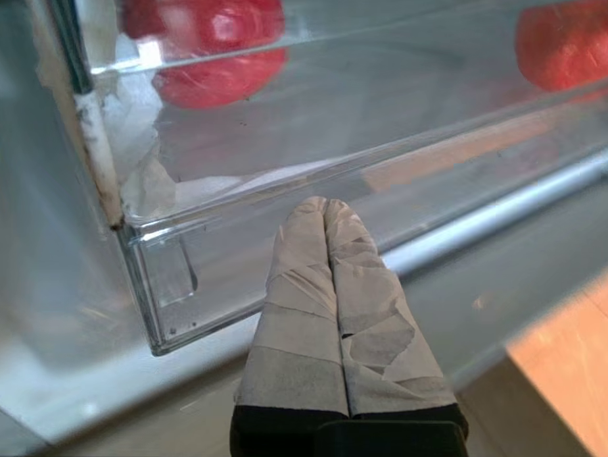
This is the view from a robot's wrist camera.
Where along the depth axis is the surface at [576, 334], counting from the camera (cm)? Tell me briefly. Looks like 120.4 cm.
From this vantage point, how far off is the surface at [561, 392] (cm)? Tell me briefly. 108.2 cm or so.
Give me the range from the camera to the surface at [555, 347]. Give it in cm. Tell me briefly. It's roughly 116.6 cm from the lens.
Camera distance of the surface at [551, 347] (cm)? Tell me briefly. Somewhere near 116.4 cm.
